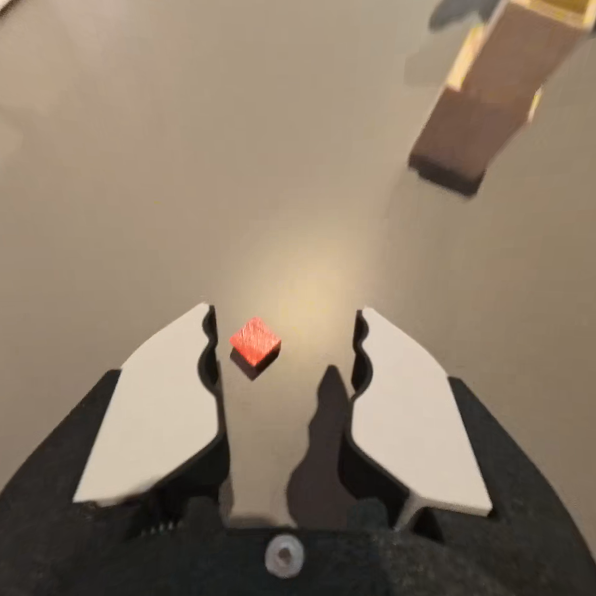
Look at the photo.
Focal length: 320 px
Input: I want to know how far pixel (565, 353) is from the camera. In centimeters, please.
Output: 20.2 cm
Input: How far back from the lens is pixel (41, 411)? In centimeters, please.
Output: 16.8 cm
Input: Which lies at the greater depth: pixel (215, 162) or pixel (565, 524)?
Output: Pixel (215, 162)
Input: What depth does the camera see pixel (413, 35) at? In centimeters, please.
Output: 28.6 cm
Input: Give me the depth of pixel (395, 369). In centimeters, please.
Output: 9.2 cm
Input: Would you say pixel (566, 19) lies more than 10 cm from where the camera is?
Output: Yes
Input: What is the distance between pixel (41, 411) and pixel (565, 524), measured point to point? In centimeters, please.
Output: 22.2 cm
